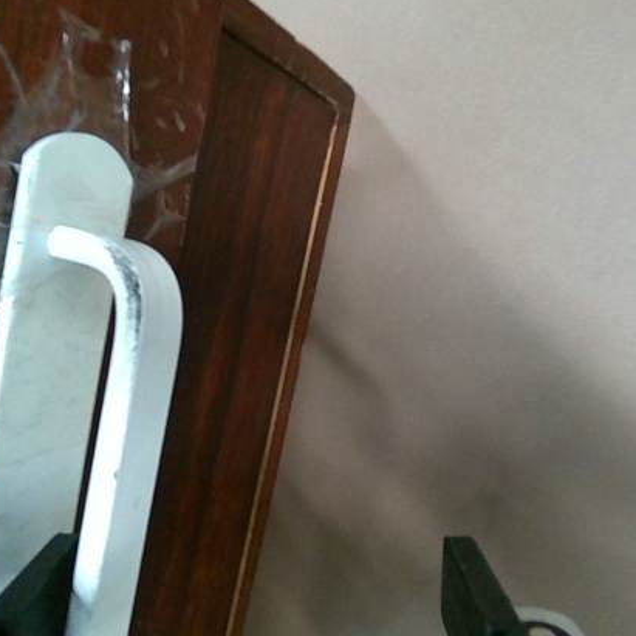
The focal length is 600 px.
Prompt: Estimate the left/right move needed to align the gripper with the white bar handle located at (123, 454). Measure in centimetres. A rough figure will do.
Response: Left: 3 centimeters.

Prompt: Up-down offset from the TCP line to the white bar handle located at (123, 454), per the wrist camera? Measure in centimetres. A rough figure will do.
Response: Up: 3 centimeters.

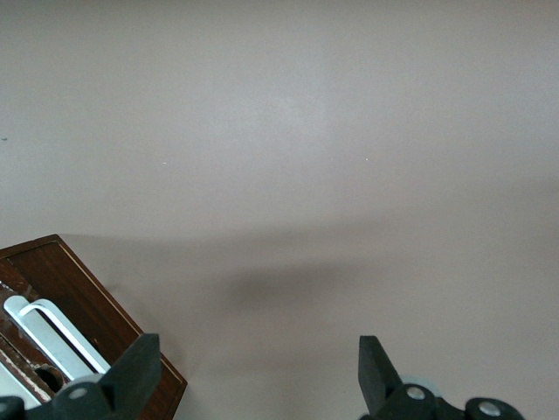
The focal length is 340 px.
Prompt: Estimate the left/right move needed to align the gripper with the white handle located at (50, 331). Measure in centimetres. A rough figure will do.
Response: Left: 27 centimeters.

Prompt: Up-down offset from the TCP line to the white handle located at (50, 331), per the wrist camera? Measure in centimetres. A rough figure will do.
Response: Down: 13 centimeters.

